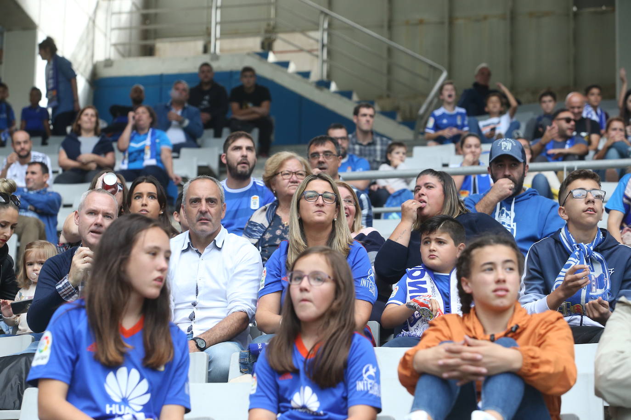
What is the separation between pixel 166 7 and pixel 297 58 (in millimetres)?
2138

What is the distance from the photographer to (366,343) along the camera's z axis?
2564mm

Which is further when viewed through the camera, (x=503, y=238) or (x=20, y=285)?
(x=20, y=285)

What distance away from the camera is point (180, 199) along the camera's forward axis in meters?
4.68

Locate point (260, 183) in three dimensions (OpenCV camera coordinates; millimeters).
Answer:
(-355, -174, 5309)

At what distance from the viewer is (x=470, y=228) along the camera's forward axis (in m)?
3.94

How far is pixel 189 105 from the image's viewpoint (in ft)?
29.3

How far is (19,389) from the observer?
3178 mm

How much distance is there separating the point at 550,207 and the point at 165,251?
2557mm

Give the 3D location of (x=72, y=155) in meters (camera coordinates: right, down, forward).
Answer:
(-2.23, -0.50, 7.52)

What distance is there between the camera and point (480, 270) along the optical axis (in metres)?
2.55

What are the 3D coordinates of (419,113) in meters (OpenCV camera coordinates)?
(1.29, -1.20, 10.20)

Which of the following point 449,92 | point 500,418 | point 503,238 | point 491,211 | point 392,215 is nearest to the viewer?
point 500,418

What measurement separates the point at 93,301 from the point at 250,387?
0.71m

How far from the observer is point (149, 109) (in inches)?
286

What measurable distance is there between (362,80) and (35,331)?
29.5 feet

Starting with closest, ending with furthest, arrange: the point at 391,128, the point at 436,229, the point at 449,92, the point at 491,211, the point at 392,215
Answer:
the point at 436,229 → the point at 491,211 → the point at 392,215 → the point at 449,92 → the point at 391,128

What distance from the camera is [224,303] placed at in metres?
3.68

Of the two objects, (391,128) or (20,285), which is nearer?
(20,285)

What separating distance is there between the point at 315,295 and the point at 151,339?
52 cm

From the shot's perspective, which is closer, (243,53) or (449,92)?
(449,92)

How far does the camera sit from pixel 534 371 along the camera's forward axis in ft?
7.64

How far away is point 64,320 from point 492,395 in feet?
4.07
